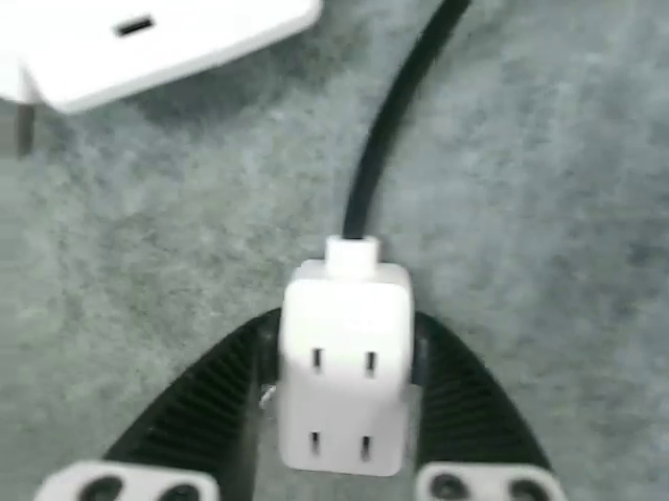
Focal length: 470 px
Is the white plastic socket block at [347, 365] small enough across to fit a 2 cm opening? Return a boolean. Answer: false
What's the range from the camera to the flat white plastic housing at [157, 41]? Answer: 7.6 cm
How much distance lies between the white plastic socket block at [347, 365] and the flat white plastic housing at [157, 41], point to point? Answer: 7.5 cm
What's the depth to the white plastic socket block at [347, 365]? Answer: 10.8 cm
